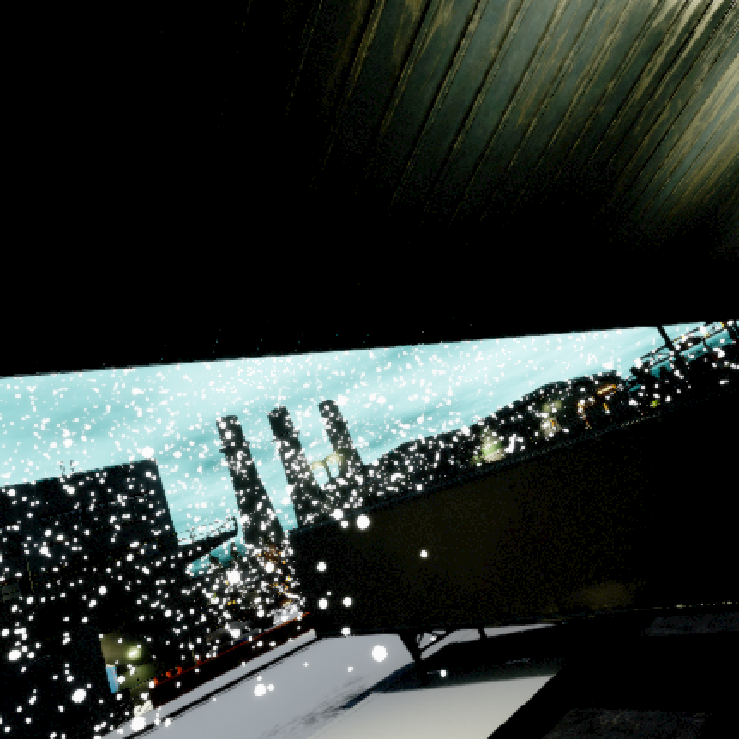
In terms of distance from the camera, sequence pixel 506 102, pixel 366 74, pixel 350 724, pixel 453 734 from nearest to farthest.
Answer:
pixel 366 74 < pixel 506 102 < pixel 453 734 < pixel 350 724

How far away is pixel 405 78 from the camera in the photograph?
4.40 meters

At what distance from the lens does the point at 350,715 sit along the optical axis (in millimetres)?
11984

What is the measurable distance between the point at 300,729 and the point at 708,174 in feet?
49.0

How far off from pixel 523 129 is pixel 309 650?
27211 millimetres

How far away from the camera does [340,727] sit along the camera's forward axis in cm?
1143

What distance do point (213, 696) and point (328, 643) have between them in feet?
18.1

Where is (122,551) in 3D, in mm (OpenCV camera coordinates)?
(-16519, 12189, 36982)

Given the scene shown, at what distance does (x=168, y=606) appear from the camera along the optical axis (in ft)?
117

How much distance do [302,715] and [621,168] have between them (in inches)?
599

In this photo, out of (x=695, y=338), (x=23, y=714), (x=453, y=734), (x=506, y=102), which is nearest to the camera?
(x=506, y=102)

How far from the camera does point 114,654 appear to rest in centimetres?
3402

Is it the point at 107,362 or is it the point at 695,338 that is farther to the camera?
the point at 695,338

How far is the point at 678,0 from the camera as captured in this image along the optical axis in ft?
18.6

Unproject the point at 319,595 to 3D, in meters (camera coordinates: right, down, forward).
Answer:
(-1.29, 5.88, 14.25)

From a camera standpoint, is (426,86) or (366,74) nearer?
(366,74)

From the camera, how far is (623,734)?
776cm

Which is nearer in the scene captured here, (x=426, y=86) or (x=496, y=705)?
(x=426, y=86)

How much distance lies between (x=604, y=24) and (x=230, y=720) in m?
20.9

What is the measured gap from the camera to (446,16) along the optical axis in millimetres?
4243

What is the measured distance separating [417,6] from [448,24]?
37 centimetres

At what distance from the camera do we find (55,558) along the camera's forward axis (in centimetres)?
3460

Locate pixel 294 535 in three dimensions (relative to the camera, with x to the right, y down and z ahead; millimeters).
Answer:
(-2040, 4510, 14871)
